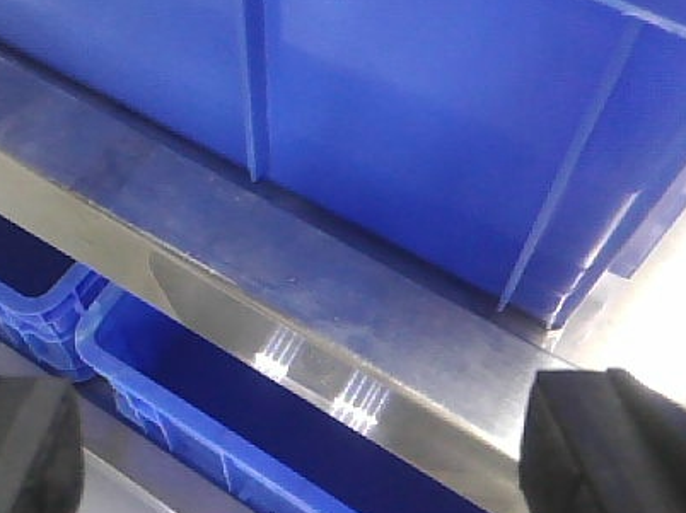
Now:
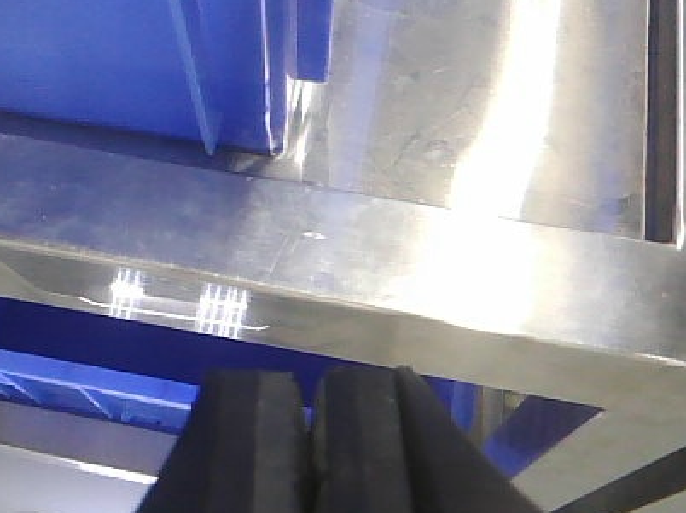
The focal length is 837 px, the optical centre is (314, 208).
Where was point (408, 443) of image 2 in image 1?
on the gripper
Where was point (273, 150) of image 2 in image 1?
[551, 325]
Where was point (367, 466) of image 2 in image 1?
on the gripper
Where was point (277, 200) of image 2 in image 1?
hidden
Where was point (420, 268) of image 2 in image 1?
hidden
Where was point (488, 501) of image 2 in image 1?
on the gripper
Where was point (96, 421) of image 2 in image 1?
[215, 489]
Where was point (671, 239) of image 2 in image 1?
out of view
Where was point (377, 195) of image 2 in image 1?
hidden
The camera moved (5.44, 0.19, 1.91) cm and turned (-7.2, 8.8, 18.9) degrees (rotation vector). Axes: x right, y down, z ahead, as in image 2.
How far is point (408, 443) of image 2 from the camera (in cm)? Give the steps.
Same point in image 1: it moves with the camera, so can't triangulate
Depth ≈ 9.4 cm
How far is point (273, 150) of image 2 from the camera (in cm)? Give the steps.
Same point in image 1: (551, 325)
Lens distortion: small
With the camera's turn undone = (551, 325) rotated by (7.2, -8.8, -18.9) degrees = (425, 159)
Disparity in x = 425 − 273 = 152 px
Pixels from centre = 425 − 314 = 111 px
Depth = (focal length × move right − pixels from centre × move ahead) / disparity = (837 × 5.44 − 111 × 1.91) / 152 = (4553.28 − 212.01) / 152 = 4341.27 / 152 = 28.6 cm
